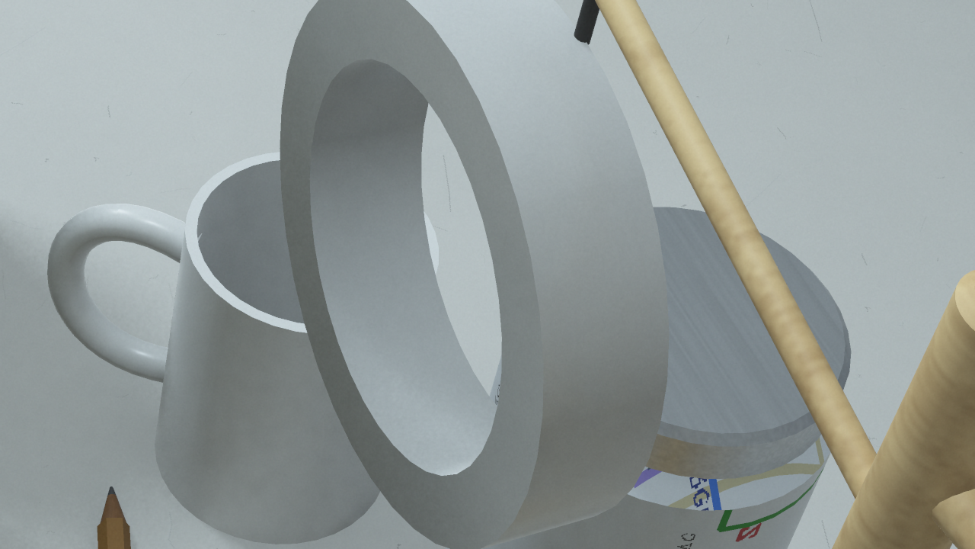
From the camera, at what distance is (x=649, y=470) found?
0.518m

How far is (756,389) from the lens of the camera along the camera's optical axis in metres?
0.519

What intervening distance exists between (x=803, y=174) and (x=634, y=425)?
40.6 centimetres

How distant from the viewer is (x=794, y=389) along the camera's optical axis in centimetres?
52.2

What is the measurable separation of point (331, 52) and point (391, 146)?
0.108ft

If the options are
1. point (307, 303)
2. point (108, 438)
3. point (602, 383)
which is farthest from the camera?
point (108, 438)

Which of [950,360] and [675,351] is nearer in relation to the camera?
[950,360]

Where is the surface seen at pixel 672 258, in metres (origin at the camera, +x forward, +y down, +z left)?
(0.543, -0.004, -0.042)

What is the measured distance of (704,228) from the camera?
55.2cm

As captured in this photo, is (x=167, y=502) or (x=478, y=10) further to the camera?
(x=167, y=502)

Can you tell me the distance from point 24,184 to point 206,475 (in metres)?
0.137

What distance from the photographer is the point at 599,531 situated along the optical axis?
529 mm

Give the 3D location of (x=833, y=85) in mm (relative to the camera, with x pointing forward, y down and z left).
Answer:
(830, -66, -121)

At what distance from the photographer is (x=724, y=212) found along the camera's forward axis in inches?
14.50

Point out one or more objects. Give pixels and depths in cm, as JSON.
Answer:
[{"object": "mug", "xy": [228, 361], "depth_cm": 60.1}]

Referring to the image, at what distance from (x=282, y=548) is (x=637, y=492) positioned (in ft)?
0.516

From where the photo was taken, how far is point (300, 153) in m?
0.457

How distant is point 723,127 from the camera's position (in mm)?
803
